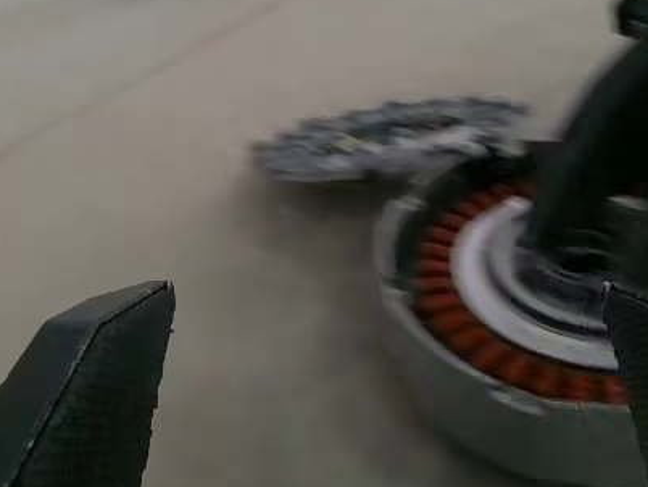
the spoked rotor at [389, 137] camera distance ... 0.211 metres
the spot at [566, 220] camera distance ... 0.143 metres
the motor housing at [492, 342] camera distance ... 0.125 metres
